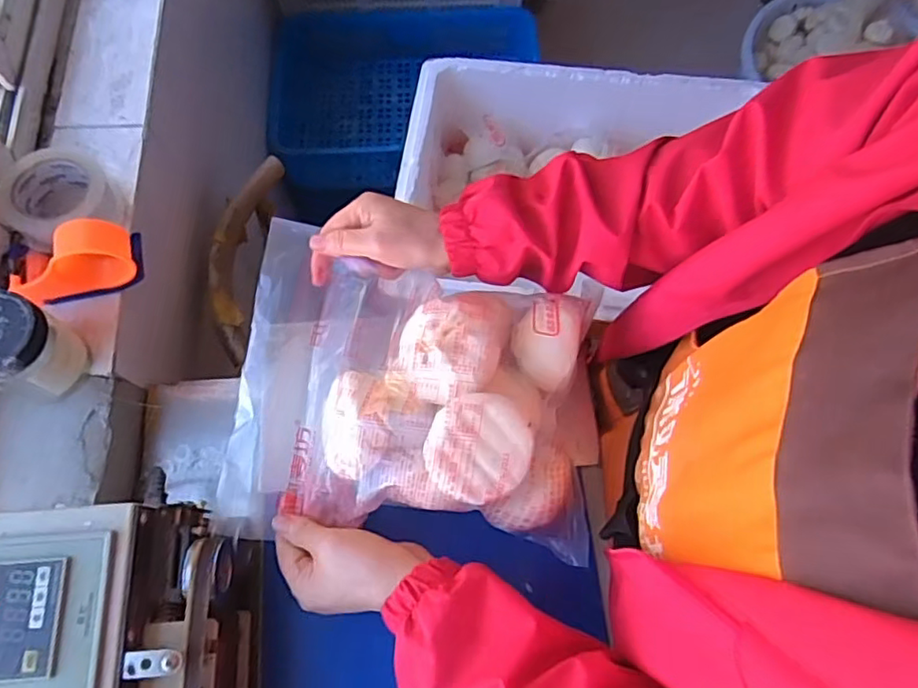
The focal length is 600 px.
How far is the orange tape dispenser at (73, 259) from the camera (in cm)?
64.9
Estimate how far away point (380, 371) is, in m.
0.43
